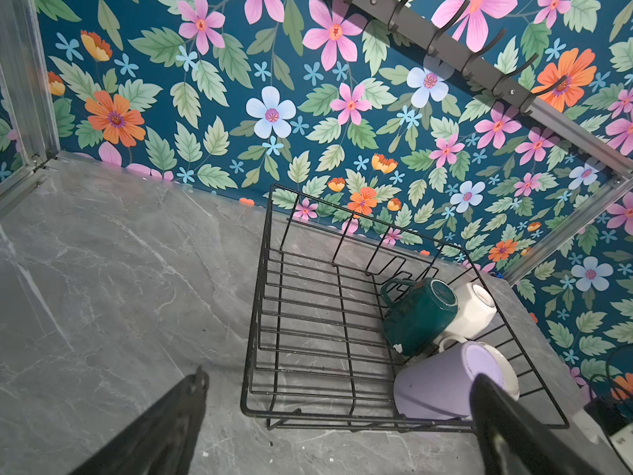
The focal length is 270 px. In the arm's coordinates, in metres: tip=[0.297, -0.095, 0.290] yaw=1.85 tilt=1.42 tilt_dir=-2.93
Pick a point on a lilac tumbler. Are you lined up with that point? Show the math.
Lilac tumbler: at (433, 385)
Where the gripper would land if lowered straight down: below the picture
Offset right in the picture ≈ 0.214 m
Offset up in the picture ≈ 0.122 m
Picture right, in the arm's axes = (cos(yaw), sin(yaw)) = (cos(1.85), sin(1.85)) = (-0.276, 0.961)
Picture up, in the arm's axes = (-sin(yaw), cos(yaw)) = (-0.961, -0.276)
Move = offset right · picture right + offset up · picture up = 0.214 · (-0.276, 0.961) + 0.122 · (-0.961, -0.276) = (-0.176, 0.172) m
Goal = tip + move = (0.297, -0.095) + (-0.176, 0.172) = (0.121, 0.077) m
Distance to move = √((-0.176)² + 0.172²) = 0.246 m
Lined up (within 0.02 m)? 0.246 ≥ 0.02, so no
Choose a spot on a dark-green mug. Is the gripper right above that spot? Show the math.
Dark-green mug: at (422, 314)
Where the gripper would land if lowered straight down: below the picture
Offset right in the picture ≈ 0.215 m
Offset up in the picture ≈ 0.214 m
Picture right, in the arm's axes = (cos(yaw), sin(yaw)) = (cos(1.85), sin(1.85)) = (-0.276, 0.961)
Picture up, in the arm's axes = (-sin(yaw), cos(yaw)) = (-0.961, -0.276)
Move = offset right · picture right + offset up · picture up = 0.215 · (-0.276, 0.961) + 0.214 · (-0.961, -0.276) = (-0.265, 0.148) m
Goal = tip + move = (0.297, -0.095) + (-0.265, 0.148) = (0.032, 0.053) m
Distance to move = √((-0.265)² + 0.148²) = 0.304 m
Lined up (within 0.02 m)? 0.304 ≥ 0.02, so no
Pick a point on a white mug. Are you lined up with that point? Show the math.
White mug: at (476, 312)
Where the gripper would land if lowered straight down: below the picture
Offset right in the picture ≈ 0.318 m
Offset up in the picture ≈ 0.239 m
Picture right, in the arm's axes = (cos(yaw), sin(yaw)) = (cos(1.85), sin(1.85)) = (-0.276, 0.961)
Picture up, in the arm's axes = (-sin(yaw), cos(yaw)) = (-0.961, -0.276)
Move = offset right · picture right + offset up · picture up = 0.318 · (-0.276, 0.961) + 0.239 · (-0.961, -0.276) = (-0.317, 0.240) m
Goal = tip + move = (0.297, -0.095) + (-0.317, 0.240) = (-0.020, 0.145) m
Distance to move = √((-0.317)² + 0.240²) = 0.398 m
Lined up (within 0.02 m)? 0.398 ≥ 0.02, so no
